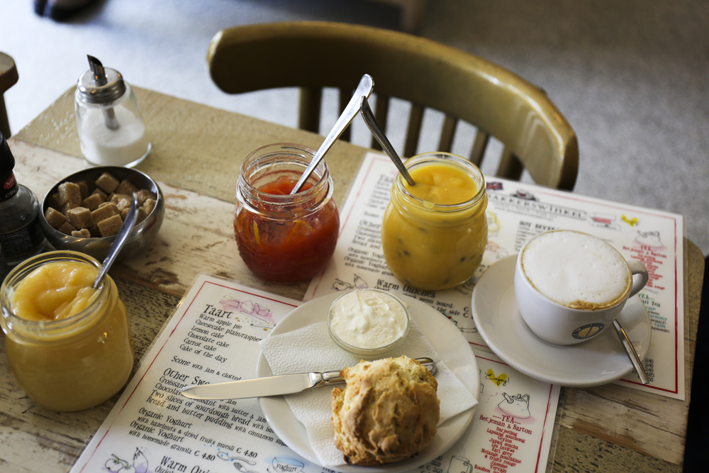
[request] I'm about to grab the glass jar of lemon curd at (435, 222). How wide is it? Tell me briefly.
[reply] About 3.5 inches across.
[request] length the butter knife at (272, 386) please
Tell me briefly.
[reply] around 7.7 inches
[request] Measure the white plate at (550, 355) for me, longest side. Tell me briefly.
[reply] I make the white plate at (550, 355) about 5.8 inches.
